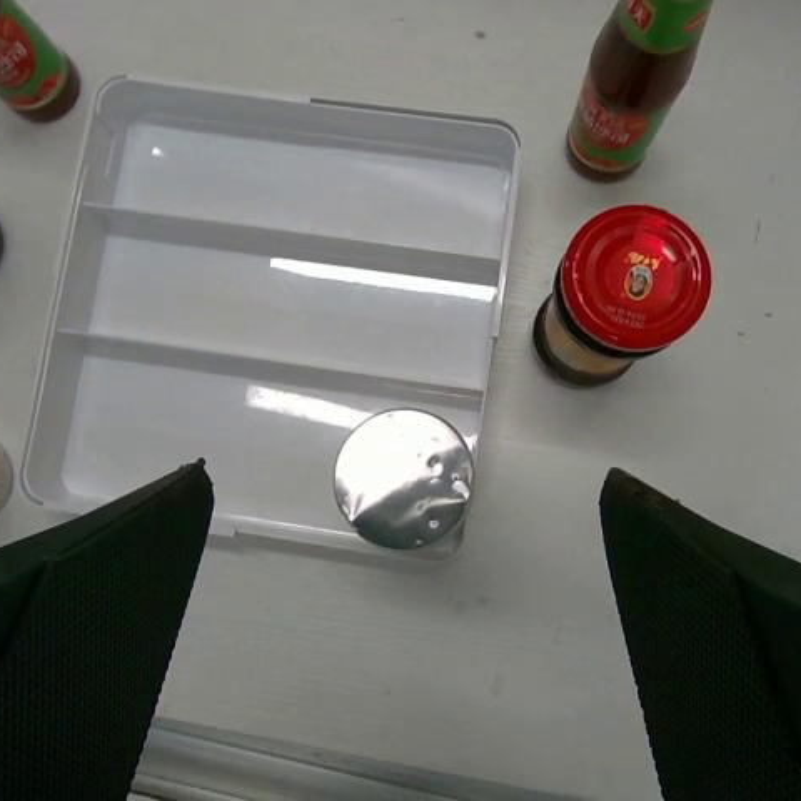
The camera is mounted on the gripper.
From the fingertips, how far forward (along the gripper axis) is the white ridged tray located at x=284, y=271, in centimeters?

25.8cm

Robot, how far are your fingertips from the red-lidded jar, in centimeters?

18.2cm

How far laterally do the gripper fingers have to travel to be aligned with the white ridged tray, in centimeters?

Left: 9.1cm

